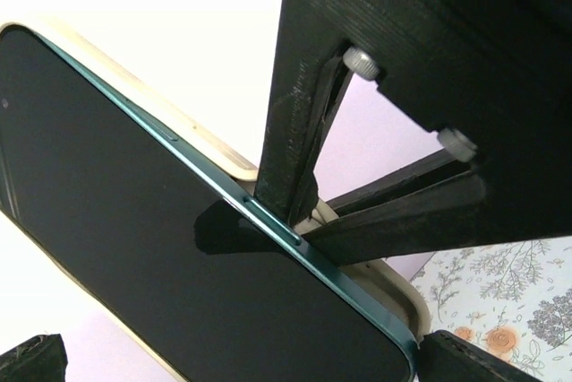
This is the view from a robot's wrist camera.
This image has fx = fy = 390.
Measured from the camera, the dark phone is 11 cm away.
